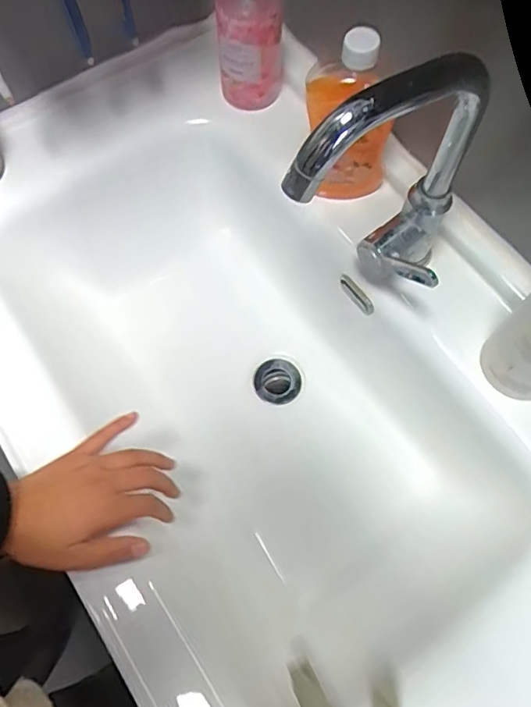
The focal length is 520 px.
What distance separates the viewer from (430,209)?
18.17 inches

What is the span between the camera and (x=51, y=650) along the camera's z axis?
662 mm

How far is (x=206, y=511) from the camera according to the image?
21.38 inches

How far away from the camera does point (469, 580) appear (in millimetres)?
455

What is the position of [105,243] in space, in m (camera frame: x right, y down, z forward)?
(-0.192, -0.132, 0.616)

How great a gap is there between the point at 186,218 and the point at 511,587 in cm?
51.7

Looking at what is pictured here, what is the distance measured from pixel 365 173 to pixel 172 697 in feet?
1.653

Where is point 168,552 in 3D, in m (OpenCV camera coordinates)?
(-0.089, 0.183, 0.473)

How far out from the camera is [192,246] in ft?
2.125

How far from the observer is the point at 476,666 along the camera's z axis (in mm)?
416

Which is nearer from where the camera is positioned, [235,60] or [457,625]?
[457,625]

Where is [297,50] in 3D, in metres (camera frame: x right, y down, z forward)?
(0.040, -0.375, 0.636)

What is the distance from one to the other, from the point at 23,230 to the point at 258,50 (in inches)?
12.73

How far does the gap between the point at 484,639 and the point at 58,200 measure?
23.86 inches

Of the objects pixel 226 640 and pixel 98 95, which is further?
pixel 98 95

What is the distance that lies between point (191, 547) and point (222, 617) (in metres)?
0.069

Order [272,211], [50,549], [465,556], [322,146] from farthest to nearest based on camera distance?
[272,211], [465,556], [50,549], [322,146]

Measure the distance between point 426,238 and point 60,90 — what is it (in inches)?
17.87

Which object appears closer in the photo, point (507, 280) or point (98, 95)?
point (507, 280)

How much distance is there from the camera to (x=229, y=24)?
53.0cm

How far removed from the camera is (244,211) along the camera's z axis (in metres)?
0.643

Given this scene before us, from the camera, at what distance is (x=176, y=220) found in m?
0.634

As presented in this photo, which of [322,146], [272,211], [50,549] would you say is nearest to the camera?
[322,146]
